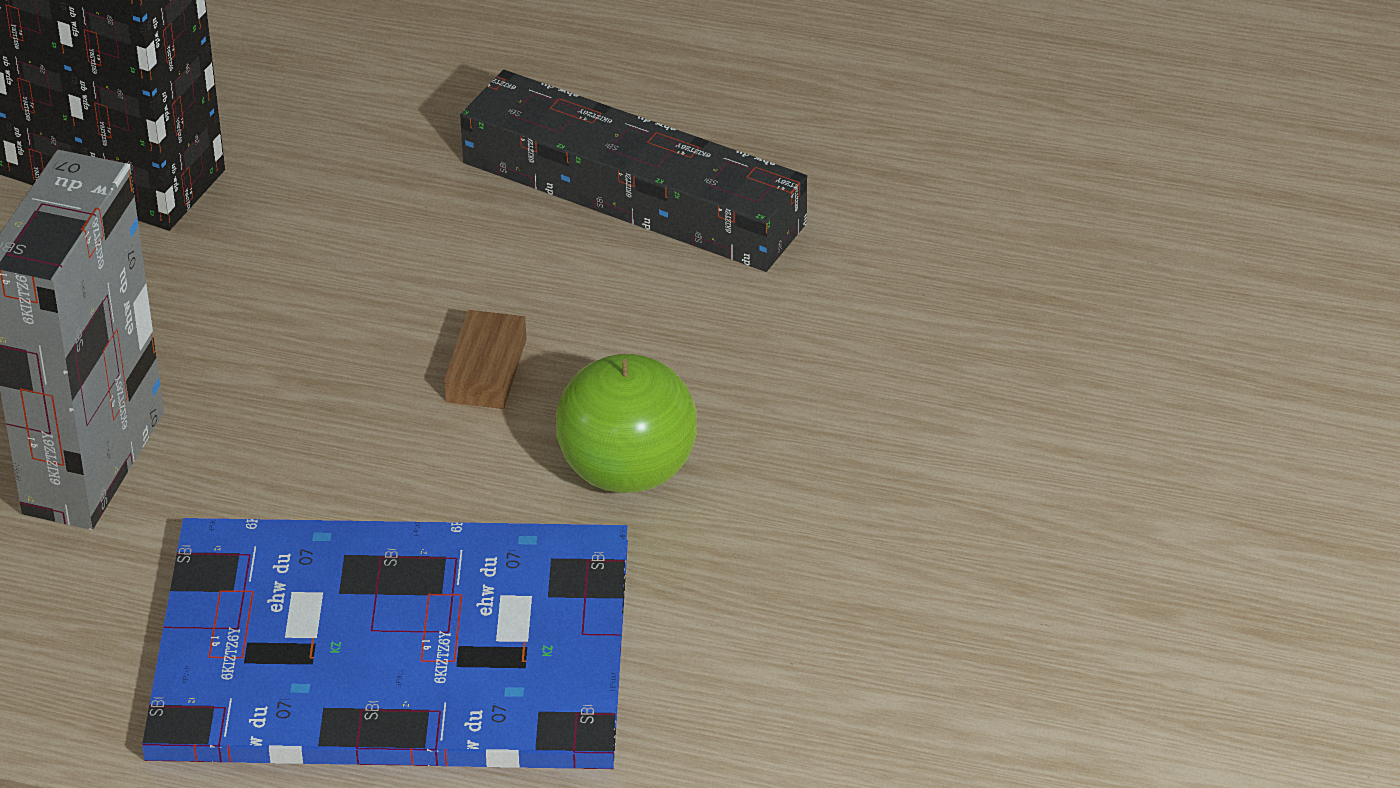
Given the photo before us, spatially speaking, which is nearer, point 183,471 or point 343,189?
point 183,471

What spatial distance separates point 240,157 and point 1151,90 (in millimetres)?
529

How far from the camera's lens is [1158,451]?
205.6 centimetres

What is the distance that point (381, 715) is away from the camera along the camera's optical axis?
190.7 cm

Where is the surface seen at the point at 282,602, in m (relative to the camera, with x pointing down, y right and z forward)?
(0.105, -0.209, 1.964)

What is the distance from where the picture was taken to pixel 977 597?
77.90 inches

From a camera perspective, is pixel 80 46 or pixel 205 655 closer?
pixel 205 655

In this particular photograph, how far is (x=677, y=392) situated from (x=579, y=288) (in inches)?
6.59

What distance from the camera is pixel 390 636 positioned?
6.384ft

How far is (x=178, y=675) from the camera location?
192.7 cm

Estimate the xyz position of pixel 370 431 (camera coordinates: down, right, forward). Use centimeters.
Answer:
(2.0, -17.4, 207.2)

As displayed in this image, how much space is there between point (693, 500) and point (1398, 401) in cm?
38.2

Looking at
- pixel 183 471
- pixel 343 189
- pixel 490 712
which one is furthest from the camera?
pixel 343 189

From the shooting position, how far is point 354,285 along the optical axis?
2.158m

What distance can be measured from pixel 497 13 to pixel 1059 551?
54.8 centimetres

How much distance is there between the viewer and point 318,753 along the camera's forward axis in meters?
1.894

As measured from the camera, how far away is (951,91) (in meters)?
2.280
